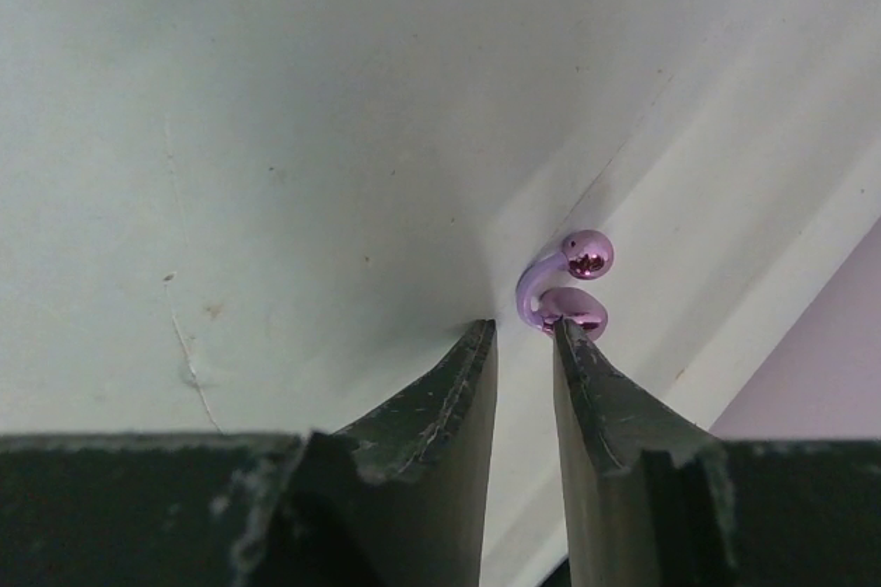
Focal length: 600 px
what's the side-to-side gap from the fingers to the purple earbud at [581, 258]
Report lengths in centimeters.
It comes to 1.6 centimeters right.
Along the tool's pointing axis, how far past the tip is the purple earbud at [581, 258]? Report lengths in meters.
About 0.017 meters, forward only.
